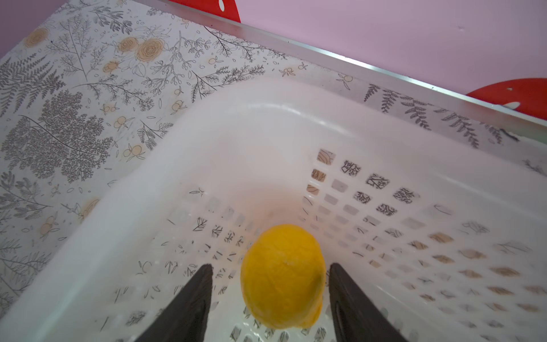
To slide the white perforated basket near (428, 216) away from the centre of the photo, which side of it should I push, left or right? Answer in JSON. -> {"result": "left"}
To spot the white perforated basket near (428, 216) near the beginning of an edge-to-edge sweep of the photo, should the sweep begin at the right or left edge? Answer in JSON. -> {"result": "right"}
